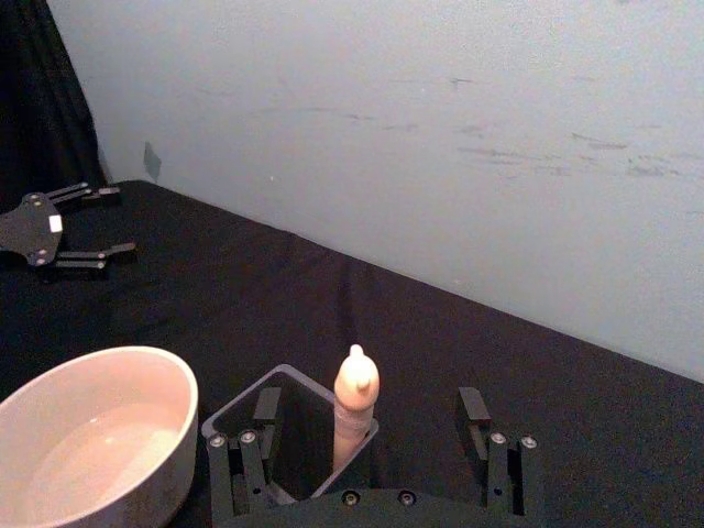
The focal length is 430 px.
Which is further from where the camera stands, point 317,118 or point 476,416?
point 317,118

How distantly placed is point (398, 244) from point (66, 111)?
0.75 metres

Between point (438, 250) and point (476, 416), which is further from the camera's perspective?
point (438, 250)

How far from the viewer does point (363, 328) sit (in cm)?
43.0

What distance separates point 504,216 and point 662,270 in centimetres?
13.3

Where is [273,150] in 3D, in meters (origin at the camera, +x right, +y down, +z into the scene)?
(-0.102, -0.152, 0.575)

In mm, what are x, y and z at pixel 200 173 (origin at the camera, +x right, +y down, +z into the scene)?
(-246, -150, 712)

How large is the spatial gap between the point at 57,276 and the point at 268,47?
0.34m

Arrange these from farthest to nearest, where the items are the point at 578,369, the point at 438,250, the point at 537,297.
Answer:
the point at 438,250
the point at 537,297
the point at 578,369

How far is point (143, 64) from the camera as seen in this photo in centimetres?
68.0

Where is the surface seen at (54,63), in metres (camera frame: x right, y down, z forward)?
(-0.558, -0.380, 0.810)

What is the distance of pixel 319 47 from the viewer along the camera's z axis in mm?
458

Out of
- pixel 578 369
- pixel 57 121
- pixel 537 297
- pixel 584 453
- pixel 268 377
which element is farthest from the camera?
pixel 57 121

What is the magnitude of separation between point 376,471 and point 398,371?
9.7cm

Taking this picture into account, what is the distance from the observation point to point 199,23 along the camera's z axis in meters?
0.56

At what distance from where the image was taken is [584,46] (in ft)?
1.02

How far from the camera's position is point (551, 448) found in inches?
12.13

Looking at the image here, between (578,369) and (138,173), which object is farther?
(138,173)

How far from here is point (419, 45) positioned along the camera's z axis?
38.9 cm

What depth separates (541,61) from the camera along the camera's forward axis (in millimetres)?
334

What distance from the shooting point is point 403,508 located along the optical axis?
3.77 inches

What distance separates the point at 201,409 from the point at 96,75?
28.62 inches

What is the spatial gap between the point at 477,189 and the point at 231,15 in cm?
36.5
